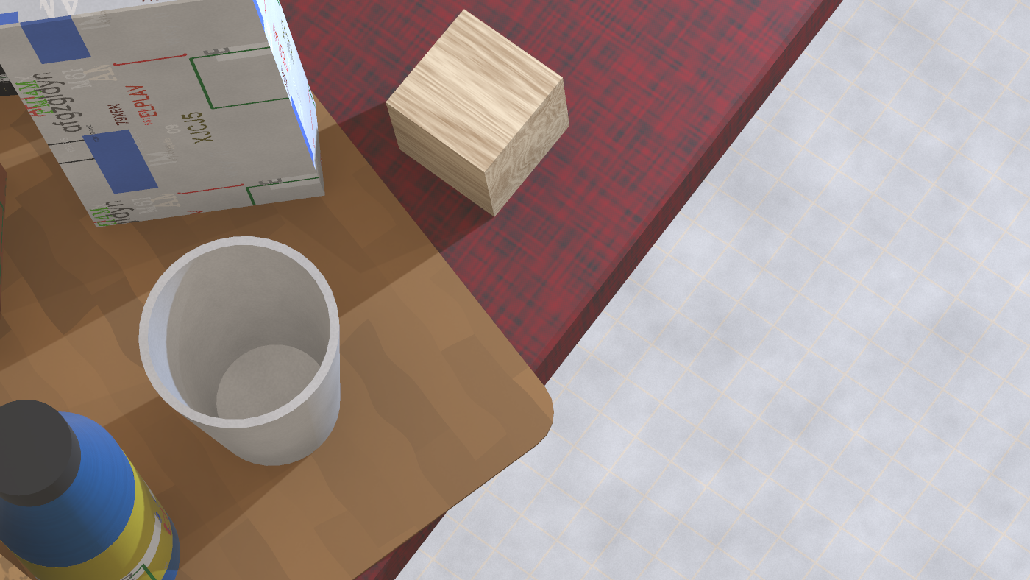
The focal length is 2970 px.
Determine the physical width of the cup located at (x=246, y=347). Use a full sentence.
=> From the image, the width of the cup located at (x=246, y=347) is estimated at 6.5 cm.
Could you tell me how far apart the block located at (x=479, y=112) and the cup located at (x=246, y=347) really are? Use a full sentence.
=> The block located at (x=479, y=112) and the cup located at (x=246, y=347) sit about 11.6 cm from each other.
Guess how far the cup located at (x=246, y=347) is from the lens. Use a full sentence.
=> Along the camera's viewing axis, the cup located at (x=246, y=347) is 103.2 cm out.
